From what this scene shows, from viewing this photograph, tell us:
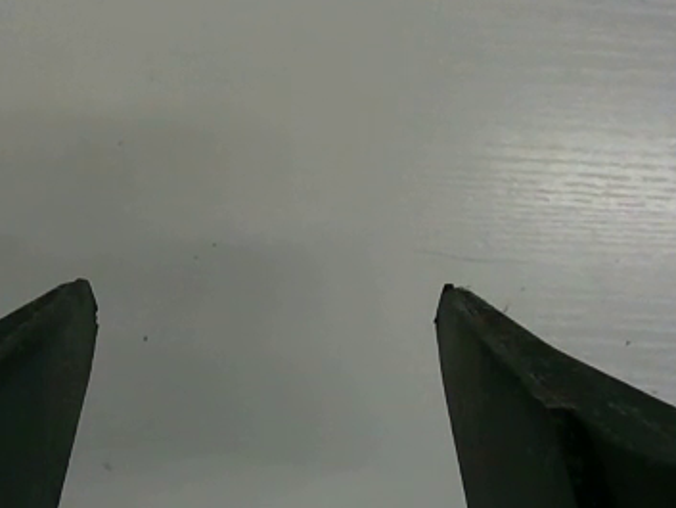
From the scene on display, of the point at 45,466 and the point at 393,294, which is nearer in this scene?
the point at 45,466

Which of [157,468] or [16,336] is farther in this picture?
[157,468]

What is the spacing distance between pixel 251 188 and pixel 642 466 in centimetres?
20.0

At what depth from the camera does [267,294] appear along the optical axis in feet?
0.843

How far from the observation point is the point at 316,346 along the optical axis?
25.8 cm

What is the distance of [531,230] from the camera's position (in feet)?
0.826

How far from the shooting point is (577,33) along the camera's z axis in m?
0.246

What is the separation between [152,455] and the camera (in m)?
0.264

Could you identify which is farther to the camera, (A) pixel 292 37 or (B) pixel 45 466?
(A) pixel 292 37

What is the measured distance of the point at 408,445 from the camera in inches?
10.22

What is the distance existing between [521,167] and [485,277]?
0.125ft

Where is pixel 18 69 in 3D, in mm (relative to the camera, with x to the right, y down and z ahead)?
(-112, -64, 254)

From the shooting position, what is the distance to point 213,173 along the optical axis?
10.00 inches

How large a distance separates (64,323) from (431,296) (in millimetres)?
149

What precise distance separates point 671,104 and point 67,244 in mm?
208

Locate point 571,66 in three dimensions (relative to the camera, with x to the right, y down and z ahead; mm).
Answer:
(77, -62, 247)

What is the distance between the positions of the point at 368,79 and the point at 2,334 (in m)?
0.167

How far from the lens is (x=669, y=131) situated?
24.7 cm

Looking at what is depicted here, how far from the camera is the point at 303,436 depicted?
0.856ft

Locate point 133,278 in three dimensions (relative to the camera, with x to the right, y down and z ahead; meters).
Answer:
(-0.071, 0.009, 0.258)

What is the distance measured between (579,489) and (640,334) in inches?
7.42
